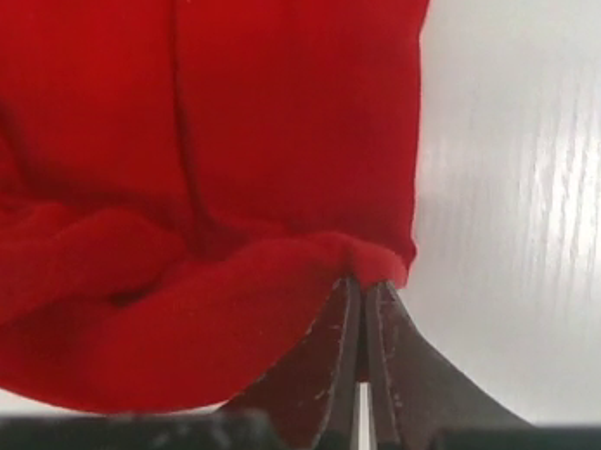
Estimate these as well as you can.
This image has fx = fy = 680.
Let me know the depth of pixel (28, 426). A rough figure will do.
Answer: 4 cm
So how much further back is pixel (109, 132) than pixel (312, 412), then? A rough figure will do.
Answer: 18 cm
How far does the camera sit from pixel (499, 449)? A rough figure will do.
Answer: 3 cm
